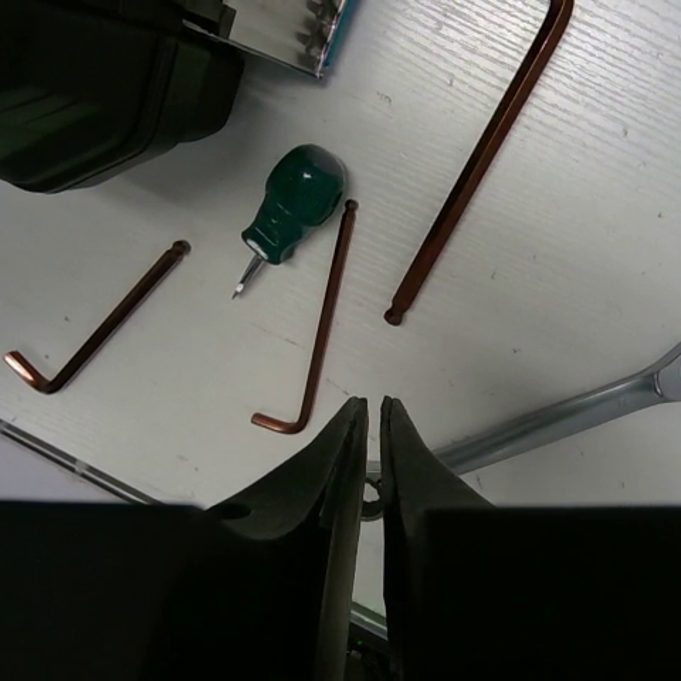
### If the larger wrench at pixel (667, 382) slid sideways at a constant speed, which way, right or left, would get it out of the photo later?
Left

### If the hex key at pixel (175, 254) were dragged vertically to the bottom of the photo, would the bottom-right quarter contain it?
No

### Suppose the wrist-camera picture is spun 180 degrees. Of the larger wrench at pixel (667, 382) or the green screwdriver at pixel (304, 187), which ends up closer to the image's top?
The larger wrench

### Turn the picture upside down. Is the hex key at pixel (175, 254) now to the left or right of the larger wrench at pixel (667, 382)?
Right

### In a NumPy image array indexed as img[row, col] with row 0 at the top, is the row index of the green screwdriver at pixel (304, 187) smaller than that of the larger wrench at pixel (667, 382)?
Yes

